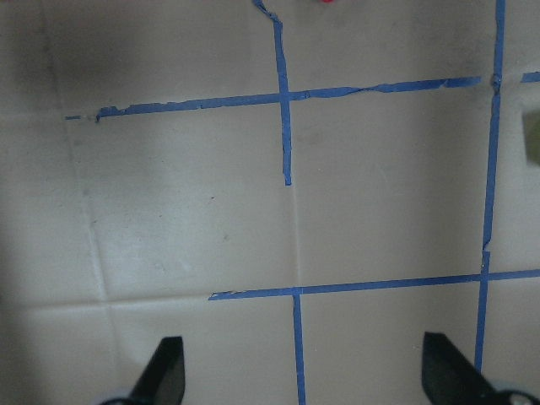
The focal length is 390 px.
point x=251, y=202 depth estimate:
47.1 centimeters.
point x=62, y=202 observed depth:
47.2 centimeters.
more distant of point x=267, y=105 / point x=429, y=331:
Point x=429, y=331.
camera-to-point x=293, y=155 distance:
45.7 centimeters.
